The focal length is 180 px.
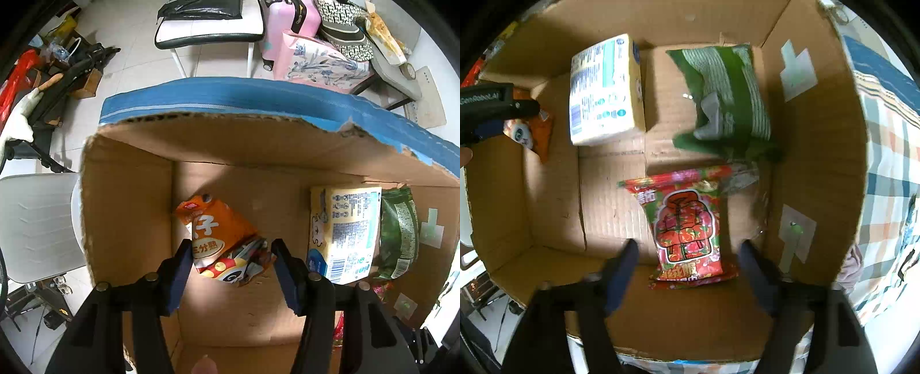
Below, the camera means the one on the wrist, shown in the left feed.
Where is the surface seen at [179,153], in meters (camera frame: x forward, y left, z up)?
(0.109, 0.034, 0.028)

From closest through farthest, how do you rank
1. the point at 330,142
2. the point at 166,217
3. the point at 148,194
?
the point at 330,142, the point at 148,194, the point at 166,217

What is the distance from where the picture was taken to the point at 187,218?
0.120 metres

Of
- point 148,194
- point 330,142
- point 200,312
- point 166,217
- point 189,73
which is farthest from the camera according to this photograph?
point 189,73

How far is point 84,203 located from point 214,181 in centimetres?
10.9

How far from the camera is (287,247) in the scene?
0.517ft

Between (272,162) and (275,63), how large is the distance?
85.2 cm

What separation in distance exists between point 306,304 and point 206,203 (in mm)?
82

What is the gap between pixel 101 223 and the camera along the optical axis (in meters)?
0.066

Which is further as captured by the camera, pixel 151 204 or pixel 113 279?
pixel 151 204

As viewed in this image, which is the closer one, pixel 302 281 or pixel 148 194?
pixel 302 281

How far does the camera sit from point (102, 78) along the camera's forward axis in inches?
32.30

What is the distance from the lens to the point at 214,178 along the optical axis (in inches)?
5.99

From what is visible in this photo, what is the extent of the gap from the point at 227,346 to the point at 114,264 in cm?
19.3

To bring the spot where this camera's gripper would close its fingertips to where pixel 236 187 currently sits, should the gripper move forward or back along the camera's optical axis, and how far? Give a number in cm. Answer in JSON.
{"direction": "forward", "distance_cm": 2.2}

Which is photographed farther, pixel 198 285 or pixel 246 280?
pixel 198 285

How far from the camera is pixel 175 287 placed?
7.3 cm

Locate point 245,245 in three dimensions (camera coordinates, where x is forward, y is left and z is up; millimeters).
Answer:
(109, -8, -31)

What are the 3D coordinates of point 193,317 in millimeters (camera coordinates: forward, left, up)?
(164, 44, -139)

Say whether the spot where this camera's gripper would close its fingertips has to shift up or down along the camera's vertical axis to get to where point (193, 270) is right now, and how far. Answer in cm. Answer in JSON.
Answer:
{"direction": "down", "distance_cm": 3.8}

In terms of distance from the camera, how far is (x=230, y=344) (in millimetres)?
167

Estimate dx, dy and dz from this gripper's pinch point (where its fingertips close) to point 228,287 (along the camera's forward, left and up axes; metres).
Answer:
(0.030, 0.003, -0.058)

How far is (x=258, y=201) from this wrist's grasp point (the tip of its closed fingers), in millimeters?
44

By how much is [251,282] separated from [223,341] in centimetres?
10.2

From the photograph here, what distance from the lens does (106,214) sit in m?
0.070

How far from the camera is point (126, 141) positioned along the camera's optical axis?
7.0cm

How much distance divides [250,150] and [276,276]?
0.128m
